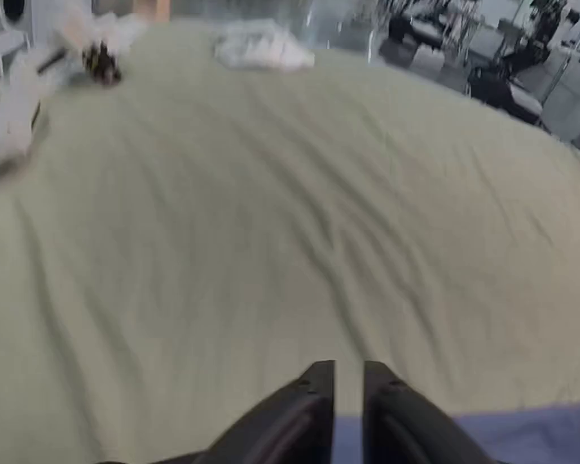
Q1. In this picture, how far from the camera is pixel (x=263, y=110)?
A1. About 19.8 inches.

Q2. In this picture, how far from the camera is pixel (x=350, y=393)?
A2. About 8.9 inches.

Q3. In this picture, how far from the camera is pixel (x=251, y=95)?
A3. About 21.0 inches.

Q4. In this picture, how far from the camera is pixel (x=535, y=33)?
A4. About 68.3 inches.

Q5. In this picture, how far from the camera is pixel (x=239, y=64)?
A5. About 24.7 inches.

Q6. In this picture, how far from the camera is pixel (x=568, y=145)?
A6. About 34.0 inches.

